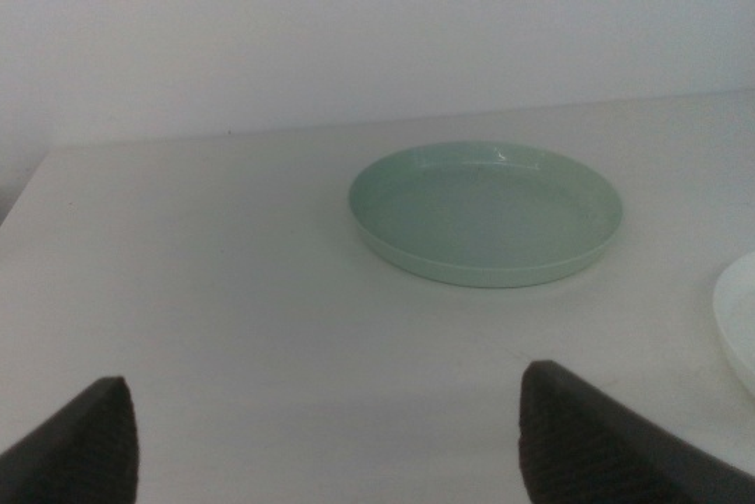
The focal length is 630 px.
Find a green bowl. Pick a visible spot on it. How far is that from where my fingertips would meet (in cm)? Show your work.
Where the fingertips would meet: pixel (339, 407), depth ≈ 11.9 cm
Green bowl: pixel (485, 214), depth ≈ 46.3 cm
Forward = object depth - fingertip depth = 46.3 - 11.9 = 34.4 cm
Right of the fingertips ≈ 11.8 cm
Down from the fingertips ≈ -5.8 cm
Straight-line distance = √(forward² + right² + down²) = √(34.4² + 11.8² + (-5.8)²) = 36.8 cm
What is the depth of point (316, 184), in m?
0.532
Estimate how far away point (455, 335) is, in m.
0.357
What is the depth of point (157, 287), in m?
0.416
